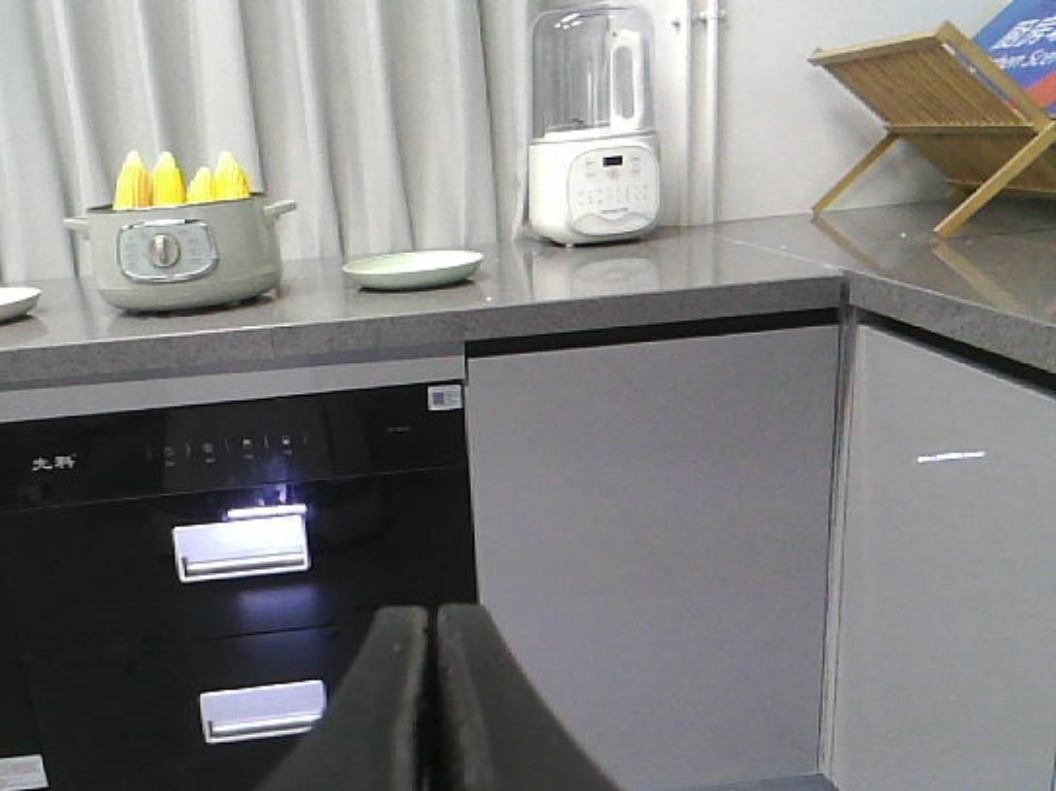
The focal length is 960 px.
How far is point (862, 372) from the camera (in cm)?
116.6
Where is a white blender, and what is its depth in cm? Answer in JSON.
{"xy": [596, 140], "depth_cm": 153.1}
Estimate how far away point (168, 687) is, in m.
1.291
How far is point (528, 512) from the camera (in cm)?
124.4
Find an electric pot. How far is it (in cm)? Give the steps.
Location: (203, 253)
Edges: (93, 261), (277, 247)
Size in pixels = √((277 − 93)² + (261 − 247)²) = 185 px
Actual size ≈ 23.5 cm
Depth = focal length × actual size / size in pixels = 960 × 23.5 / 185 = 121.9 cm
